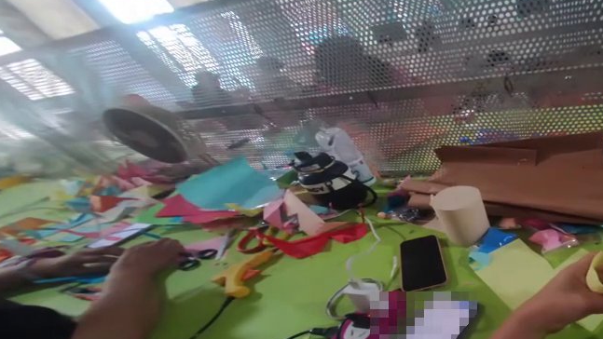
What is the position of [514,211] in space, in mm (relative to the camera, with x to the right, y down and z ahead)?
(326, 81, 432)

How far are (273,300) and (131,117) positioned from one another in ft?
2.354

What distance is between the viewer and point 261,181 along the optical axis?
1.119m

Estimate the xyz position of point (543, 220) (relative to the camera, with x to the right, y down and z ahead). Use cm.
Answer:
(35.1, 9.4, 38.0)

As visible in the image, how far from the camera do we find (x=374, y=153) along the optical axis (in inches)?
37.33

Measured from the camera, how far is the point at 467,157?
62.9 centimetres

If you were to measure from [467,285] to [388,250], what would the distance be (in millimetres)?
193

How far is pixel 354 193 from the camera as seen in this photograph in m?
0.785

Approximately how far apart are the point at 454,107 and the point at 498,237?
125.3 cm

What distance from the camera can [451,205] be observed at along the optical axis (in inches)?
16.61

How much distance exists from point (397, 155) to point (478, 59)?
19.992 feet

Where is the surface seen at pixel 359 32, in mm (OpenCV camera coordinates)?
(595, -1925, 3773)

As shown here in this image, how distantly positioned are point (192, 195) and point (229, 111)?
0.304 m

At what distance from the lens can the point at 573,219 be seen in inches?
13.58

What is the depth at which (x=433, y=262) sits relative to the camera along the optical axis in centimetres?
44.3

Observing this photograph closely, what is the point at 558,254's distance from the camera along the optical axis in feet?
1.050

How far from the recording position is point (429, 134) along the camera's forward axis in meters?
1.073
